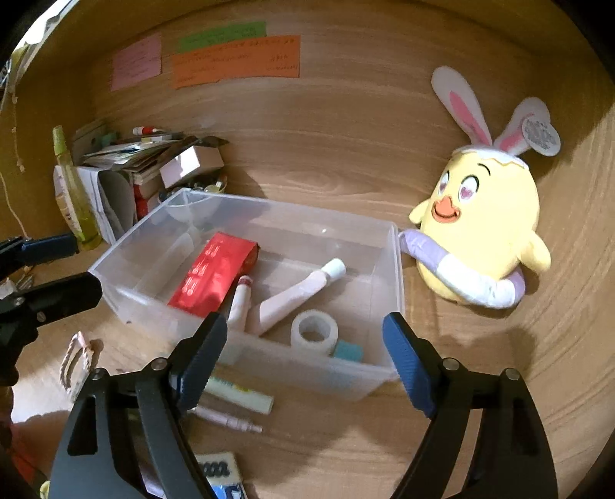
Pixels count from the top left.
**Question:** How far apart are the small red-capped tube at (x=240, y=303) and the teal block at (x=348, y=351) in real space, point to point?
**Answer:** 10.4cm.

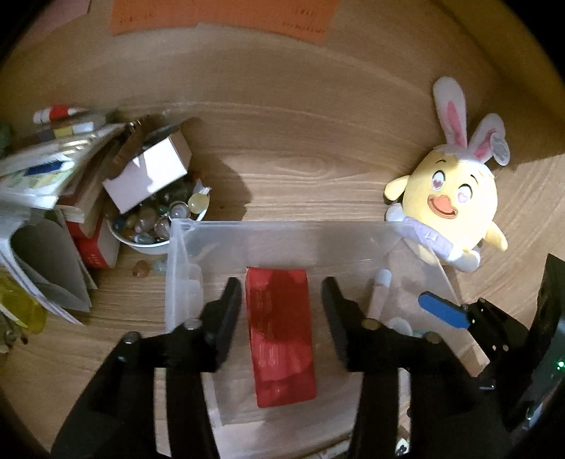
**Question:** How far apart are the plush chick at (x=452, y=204) and the red packet at (x=280, y=335) in real space, point to point?
**Answer:** 25.9cm.

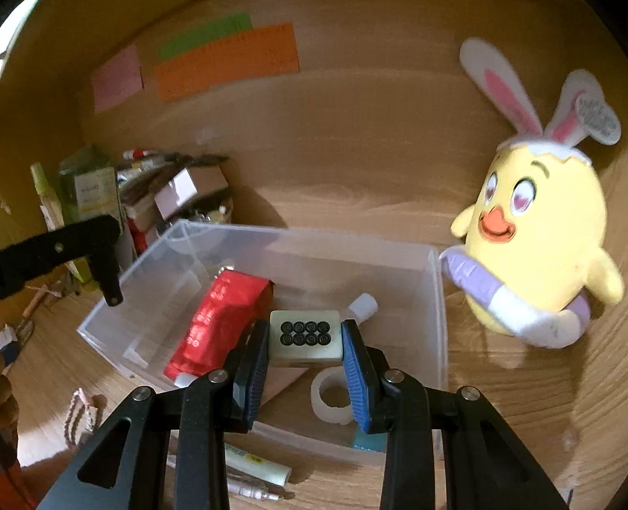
**Question:** How far apart are the cream mahjong tile at (x=306, y=338) and the red packet at (x=220, y=325) in real space, point to point?
**Answer:** 13.0cm.

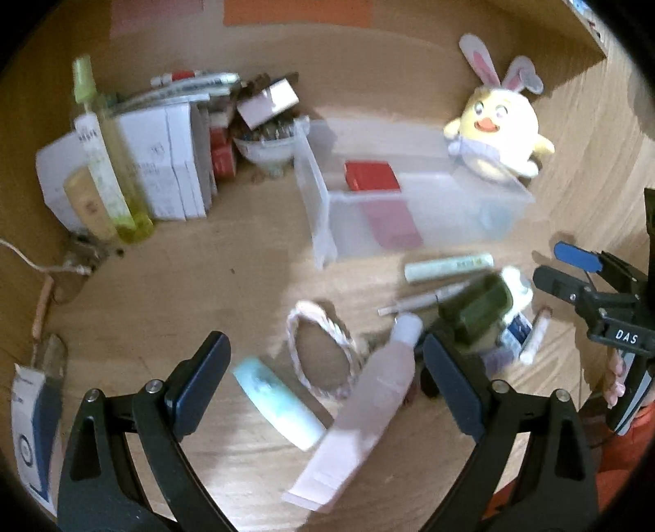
**Question:** How far apart are the yellow chick plush at (x=498, y=131) and the teal tube at (x=278, y=399) in real space, point to point?
**Answer:** 44.7cm.

